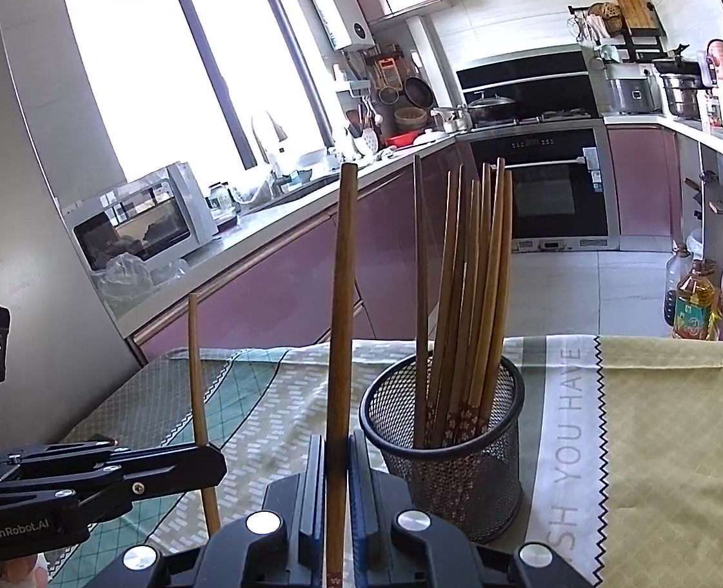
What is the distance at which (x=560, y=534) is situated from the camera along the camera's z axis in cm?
18.5

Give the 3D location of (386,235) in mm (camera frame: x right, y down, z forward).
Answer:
(95, -227, 1518)

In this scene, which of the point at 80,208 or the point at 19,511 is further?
the point at 80,208

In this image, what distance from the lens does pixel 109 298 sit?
0.648 metres

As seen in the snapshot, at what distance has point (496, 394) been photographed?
0.213 metres

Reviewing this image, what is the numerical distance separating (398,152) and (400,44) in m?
1.256

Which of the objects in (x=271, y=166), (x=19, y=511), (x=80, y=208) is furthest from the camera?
(x=271, y=166)

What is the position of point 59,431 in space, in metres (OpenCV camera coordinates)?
(-0.471, 0.199, 0.457)

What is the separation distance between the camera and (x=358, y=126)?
2295 mm

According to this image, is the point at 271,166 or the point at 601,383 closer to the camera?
the point at 601,383

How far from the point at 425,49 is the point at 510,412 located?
2954 millimetres

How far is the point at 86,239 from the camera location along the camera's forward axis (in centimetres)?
76.8

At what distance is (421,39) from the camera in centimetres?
241.7

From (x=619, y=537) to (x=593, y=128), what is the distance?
7.346ft

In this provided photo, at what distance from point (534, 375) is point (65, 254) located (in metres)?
0.661

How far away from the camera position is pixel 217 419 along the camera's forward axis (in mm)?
408

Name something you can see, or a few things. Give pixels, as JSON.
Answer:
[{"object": "tablecloth", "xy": [703, 471]}]

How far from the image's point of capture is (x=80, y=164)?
1044mm
